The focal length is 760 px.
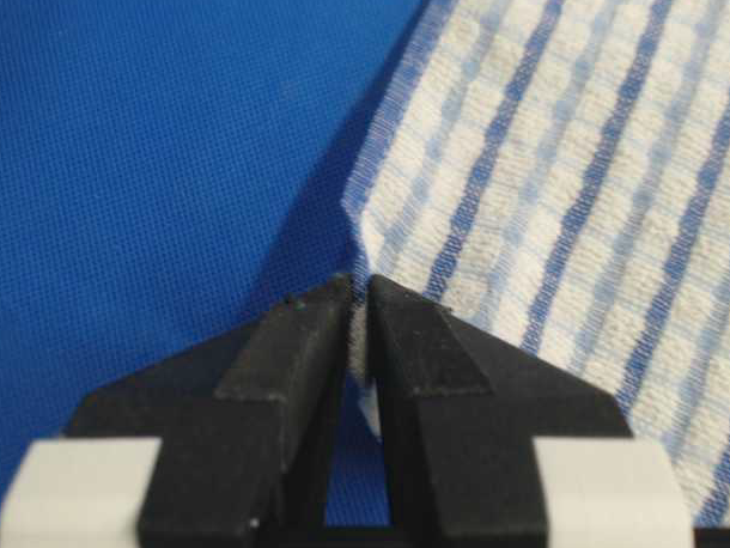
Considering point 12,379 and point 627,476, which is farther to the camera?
point 12,379

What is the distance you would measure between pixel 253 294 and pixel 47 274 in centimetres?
5.0

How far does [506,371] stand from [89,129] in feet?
0.44

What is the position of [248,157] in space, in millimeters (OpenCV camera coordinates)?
(-30, -30, 193)

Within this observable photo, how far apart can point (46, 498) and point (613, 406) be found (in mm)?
68

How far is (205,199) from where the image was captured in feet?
0.62

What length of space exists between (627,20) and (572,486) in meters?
0.16

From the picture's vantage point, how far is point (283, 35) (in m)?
0.20

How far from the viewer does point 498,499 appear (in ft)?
0.28

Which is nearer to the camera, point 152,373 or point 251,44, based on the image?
point 152,373

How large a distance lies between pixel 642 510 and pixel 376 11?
6.09 inches

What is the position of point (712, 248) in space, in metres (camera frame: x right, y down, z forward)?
(0.086, -0.006, 0.189)

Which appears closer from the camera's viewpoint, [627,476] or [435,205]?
[627,476]

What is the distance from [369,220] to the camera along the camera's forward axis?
0.18 meters

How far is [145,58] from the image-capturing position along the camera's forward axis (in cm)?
19.8

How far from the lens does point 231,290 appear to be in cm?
18.5

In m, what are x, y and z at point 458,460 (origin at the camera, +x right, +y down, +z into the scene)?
(0.011, 0.021, 0.086)

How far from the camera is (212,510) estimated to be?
86mm

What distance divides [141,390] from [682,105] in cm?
16.2

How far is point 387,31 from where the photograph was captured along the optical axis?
20.2 centimetres

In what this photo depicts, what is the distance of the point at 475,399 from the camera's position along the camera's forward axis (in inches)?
3.82
